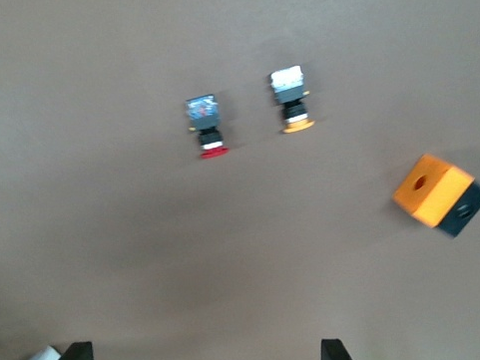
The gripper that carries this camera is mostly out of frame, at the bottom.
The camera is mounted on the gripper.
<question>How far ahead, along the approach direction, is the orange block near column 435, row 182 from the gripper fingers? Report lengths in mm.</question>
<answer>303 millimeters.</answer>
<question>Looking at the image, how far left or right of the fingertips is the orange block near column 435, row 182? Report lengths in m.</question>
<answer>Right by 0.257 meters.</answer>
